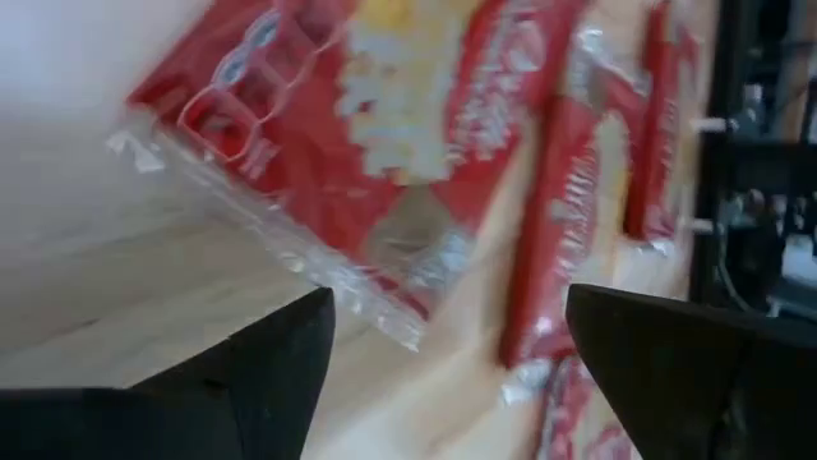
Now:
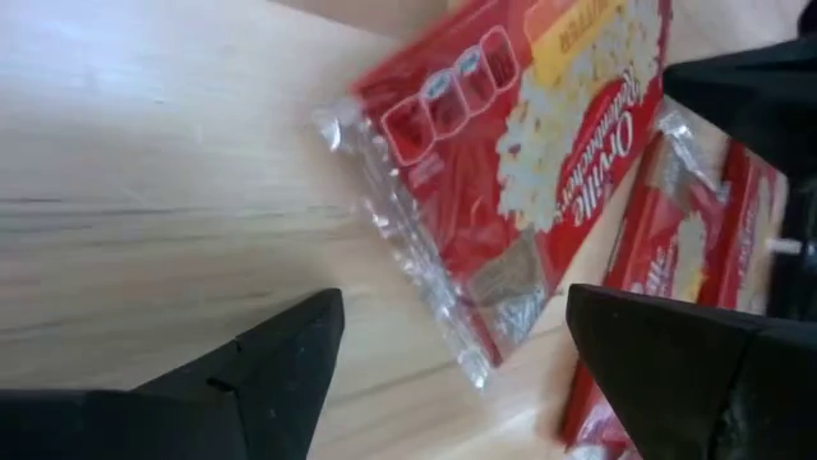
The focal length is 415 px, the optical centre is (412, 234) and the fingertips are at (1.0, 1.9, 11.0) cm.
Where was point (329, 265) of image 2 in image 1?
[177, 267]
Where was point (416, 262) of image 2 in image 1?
[293, 251]
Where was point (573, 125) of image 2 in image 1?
[447, 57]
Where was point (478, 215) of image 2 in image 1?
[343, 185]
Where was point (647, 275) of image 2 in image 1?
[567, 188]
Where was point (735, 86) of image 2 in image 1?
out of view
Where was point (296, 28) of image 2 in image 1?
out of view
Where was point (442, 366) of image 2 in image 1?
[356, 333]
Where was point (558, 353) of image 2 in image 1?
[489, 284]
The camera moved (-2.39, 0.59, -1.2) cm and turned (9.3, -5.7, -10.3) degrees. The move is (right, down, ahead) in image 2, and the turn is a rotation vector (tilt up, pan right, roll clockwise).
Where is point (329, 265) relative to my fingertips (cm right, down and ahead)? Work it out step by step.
Same point in image 1: (177, 267)
Lens distortion: small
Without the rotation = (177, 267) rotated by (-9.3, 5.7, 10.3) degrees = (217, 294)
Parallax in x = 217 - 329 = -112 px
Pixels from centre = 217 - 412 = -195 px
Depth = (focal length × move right - pixels from centre × move ahead) / parallax = (415 × (-2.39) - (-195) × (-1.2)) / (-112) = (-991.85 - 234) / (-112) = -1225.85 / (-112) = 10.9 cm
Right of the camera = (x - centre x) × depth / focal length = (329 - 412) × 10.9 / 415 = -2.2 cm
Down from the camera = (y - centre y) × depth / focal length = (265 - 234) × 10.9 / 415 = 0.8 cm
Offset = (right, down, depth) - fingertips = (-2.2, 0.8, 10.9) - (1.0, 1.9, 11.0) = (-3.2, -1.1, -0.1) cm
Between the fingers? maybe
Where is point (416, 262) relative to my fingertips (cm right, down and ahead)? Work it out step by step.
Same point in image 1: (293, 251)
Lens distortion: small
Without the rotation = (293, 251) rotated by (-9.3, 5.7, 10.3) degrees = (328, 300)
Parallax in x = 328 - 416 = -88 px
Pixels from centre = 328 - 412 = -84 px
Depth = (focal length × move right - pixels from centre × move ahead) / parallax = (415 × (-2.39) - (-84) × (-1.2)) / (-88) = (-991.85 - 100.8) / (-88) = -1092.65 / (-88) = 12.4 cm
Right of the camera = (x - centre x) × depth / focal length = (416 - 412) × 12.4 / 415 = 0.1 cm
Down from the camera = (y - centre y) × depth / focal length = (262 - 234) × 12.4 / 415 = 0.8 cm
Offset = (right, down, depth) - fingertips = (0.1, 0.8, 12.4) - (1.0, 1.9, 11.0) = (-0.9, -1.1, 1.4) cm
Between the fingers? no
